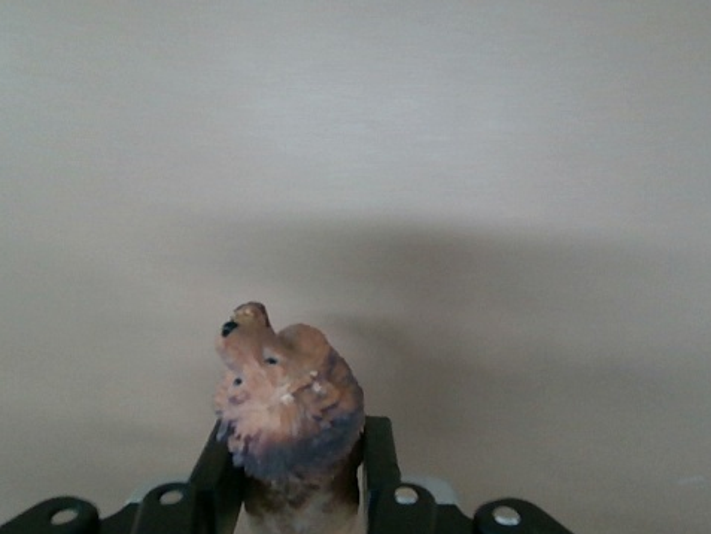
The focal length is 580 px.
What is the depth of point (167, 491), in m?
0.118
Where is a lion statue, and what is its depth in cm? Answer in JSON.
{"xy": [286, 406], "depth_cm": 11.8}
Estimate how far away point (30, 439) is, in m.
0.304
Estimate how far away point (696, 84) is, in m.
0.245
